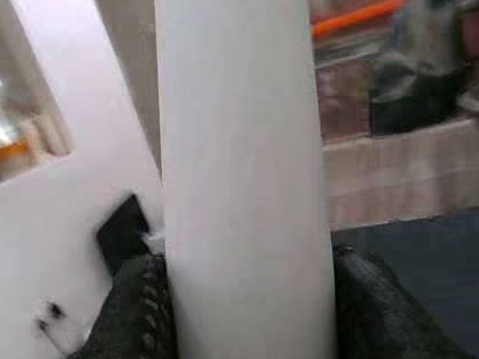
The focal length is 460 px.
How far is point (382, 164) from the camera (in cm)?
100.9
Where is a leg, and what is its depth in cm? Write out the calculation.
Location: (246, 272)
Edges: (167, 263), (331, 255)
Size in the image = sqrt((331 - 167)**2 + (263 - 255)**2) = 164 px
Real size ~ 2.9 cm
Depth = focal length * real size / size in the image = 460 * 2.9 / 164 = 8.1 cm
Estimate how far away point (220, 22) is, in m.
0.074
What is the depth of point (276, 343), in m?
0.074
